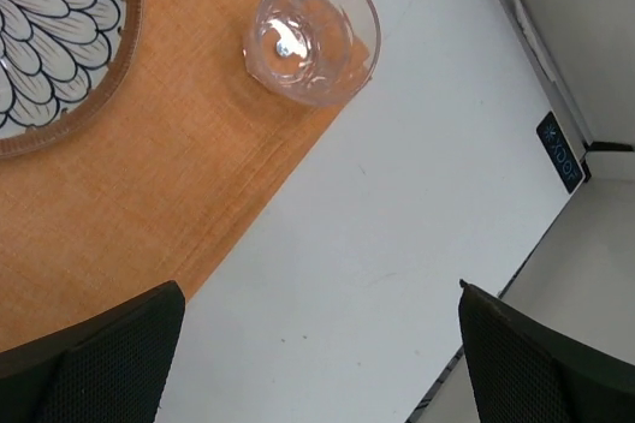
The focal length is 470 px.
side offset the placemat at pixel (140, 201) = left 5 inches
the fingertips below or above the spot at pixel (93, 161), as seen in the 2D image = below
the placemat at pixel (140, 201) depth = 13 inches
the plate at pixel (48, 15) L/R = left
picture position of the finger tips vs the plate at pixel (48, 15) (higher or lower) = lower
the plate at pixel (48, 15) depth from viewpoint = 12 inches
